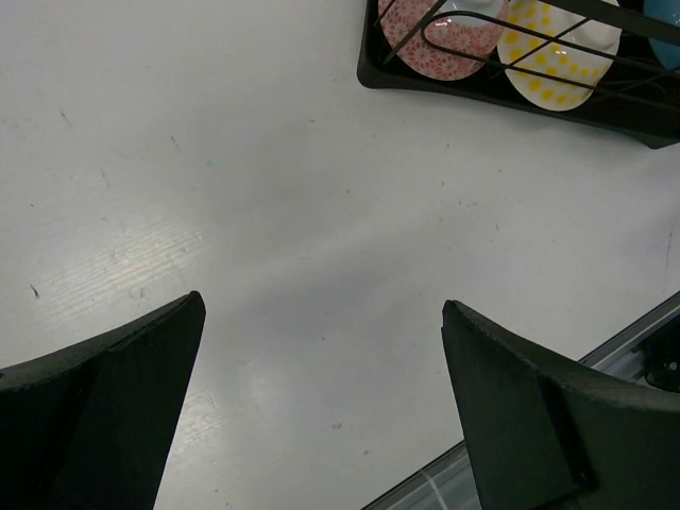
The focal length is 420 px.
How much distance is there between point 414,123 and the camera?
42.6cm

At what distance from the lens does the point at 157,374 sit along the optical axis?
0.372 feet

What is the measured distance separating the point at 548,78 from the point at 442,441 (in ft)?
1.18

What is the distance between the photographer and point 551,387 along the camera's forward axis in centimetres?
7.4

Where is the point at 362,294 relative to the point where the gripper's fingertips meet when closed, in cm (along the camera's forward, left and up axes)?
(25.5, -2.9, -1.8)

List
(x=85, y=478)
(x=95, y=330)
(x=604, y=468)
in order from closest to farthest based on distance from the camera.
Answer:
(x=604, y=468) < (x=85, y=478) < (x=95, y=330)

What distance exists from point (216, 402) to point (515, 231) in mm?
352

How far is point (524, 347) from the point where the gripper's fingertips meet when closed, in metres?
0.07

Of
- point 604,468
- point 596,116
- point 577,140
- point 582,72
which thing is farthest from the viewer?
point 577,140

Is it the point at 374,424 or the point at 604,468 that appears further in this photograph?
the point at 374,424

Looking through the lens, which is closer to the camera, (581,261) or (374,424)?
(374,424)

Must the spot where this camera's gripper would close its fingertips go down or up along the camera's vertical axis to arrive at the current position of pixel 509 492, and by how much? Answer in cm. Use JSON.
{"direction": "down", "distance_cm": 3.4}

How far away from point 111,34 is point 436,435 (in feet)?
1.57

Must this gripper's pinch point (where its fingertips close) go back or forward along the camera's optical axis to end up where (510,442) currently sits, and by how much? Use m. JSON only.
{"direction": "back", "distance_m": 0.059}

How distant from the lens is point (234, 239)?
0.37 meters

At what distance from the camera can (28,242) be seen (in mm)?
330

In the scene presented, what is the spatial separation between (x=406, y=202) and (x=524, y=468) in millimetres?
353

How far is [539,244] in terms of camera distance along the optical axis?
0.46 m

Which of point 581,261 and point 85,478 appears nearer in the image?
point 85,478

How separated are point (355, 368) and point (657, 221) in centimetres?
42.4

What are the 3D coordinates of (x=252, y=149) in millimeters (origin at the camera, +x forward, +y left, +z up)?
(381, 79, 100)

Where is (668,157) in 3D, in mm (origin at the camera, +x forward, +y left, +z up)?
(521, -418, 127)

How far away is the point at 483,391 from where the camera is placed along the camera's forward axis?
0.11m

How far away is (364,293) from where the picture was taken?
0.41m

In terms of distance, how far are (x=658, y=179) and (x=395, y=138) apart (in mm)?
356

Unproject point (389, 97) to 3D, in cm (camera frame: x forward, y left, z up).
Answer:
(42.0, -5.2, 16.2)

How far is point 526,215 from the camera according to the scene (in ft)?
1.50
